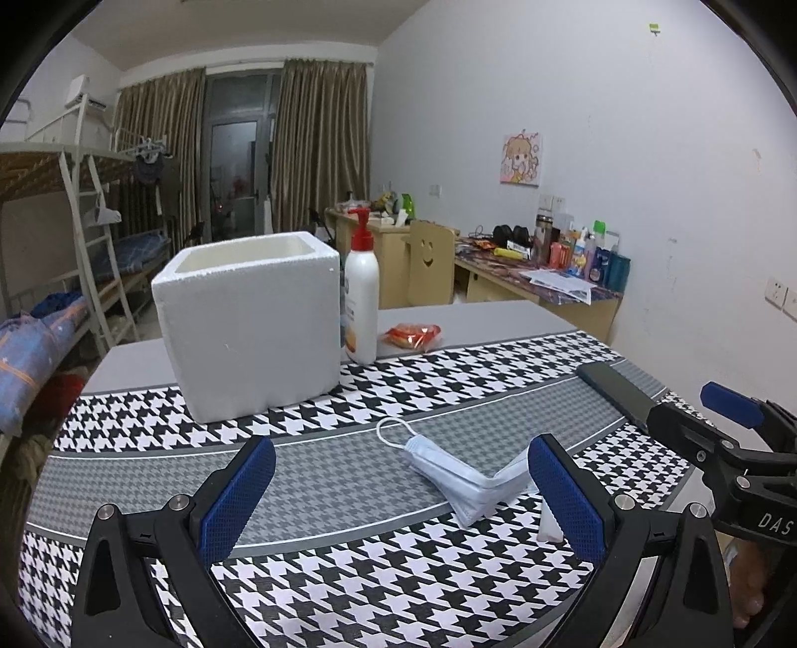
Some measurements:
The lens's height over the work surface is 22 centimetres.
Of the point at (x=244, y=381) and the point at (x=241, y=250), the point at (x=241, y=250) is higher.
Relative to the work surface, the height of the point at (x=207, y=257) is 15 centimetres.
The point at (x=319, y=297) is 12 centimetres above the work surface.
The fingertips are 12 centimetres off the work surface.
